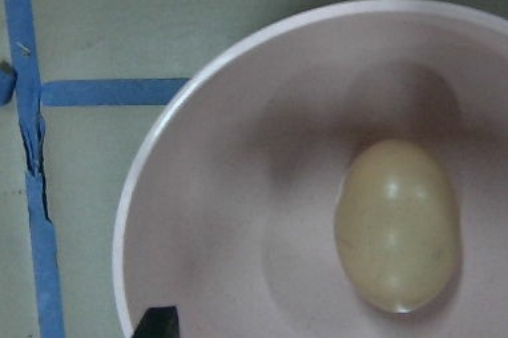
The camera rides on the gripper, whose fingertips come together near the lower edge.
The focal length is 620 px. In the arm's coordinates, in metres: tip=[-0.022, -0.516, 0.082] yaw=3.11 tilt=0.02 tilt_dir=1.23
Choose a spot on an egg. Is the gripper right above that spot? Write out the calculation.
Egg: pixel (398, 244)
Going straight down, the gripper lands at: (352, 262)
Error right in the picture: about 0.015 m
Error up in the picture: about 0.007 m
Picture right, in the arm's axes = (cos(yaw), sin(yaw)) = (cos(3.11), sin(3.11)) = (-1.000, 0.032)
Picture up, in the arm's axes = (-sin(yaw), cos(yaw)) = (-0.032, -1.000)
Move = error right * picture right + error up * picture up = 0.015 * (-1.000, 0.032) + 0.007 * (-0.032, -1.000) = (-0.015, -0.007) m
New position = tip + move = (-0.022, -0.516) + (-0.015, -0.007) = (-0.037, -0.523) m
Length of the move = sqrt((-0.015)^2 + (-0.007)^2) = 0.017 m
Lined up (within 0.02 m)? 0.017 < 0.02, so yes
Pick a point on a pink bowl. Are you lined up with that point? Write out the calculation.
Pink bowl: pixel (224, 230)
Going straight down, the gripper lands at: (352, 262)
Error right in the picture: about -0.044 m
Error up in the picture: about 0.006 m
Picture right, in the arm's axes = (cos(yaw), sin(yaw)) = (cos(3.11), sin(3.11)) = (-1.000, 0.032)
Picture up, in the arm's axes = (-sin(yaw), cos(yaw)) = (-0.032, -1.000)
Move = error right * picture right + error up * picture up = -0.044 * (-1.000, 0.032) + 0.006 * (-0.032, -1.000) = (0.044, -0.007) m
New position = tip + move = (-0.022, -0.516) + (0.044, -0.007) = (0.022, -0.523) m
Length of the move = sqrt(0.044^2 + (-0.007)^2) = 0.045 m
Lined up (within 0.02 m)? 0.045 >= 0.02, so no
